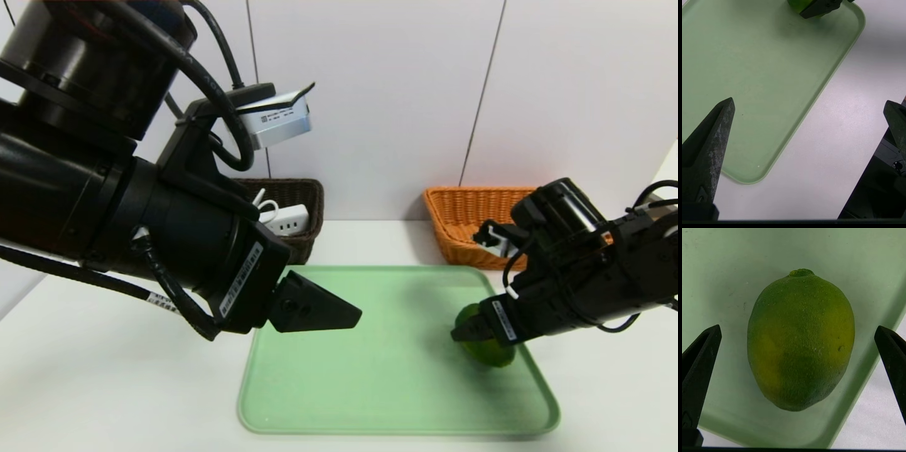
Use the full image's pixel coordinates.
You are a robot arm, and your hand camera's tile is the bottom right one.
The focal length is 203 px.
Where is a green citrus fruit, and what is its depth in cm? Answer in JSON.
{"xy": [800, 340], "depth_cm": 9.6}
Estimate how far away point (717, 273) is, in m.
0.156
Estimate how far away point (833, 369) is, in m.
0.104
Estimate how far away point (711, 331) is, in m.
0.111
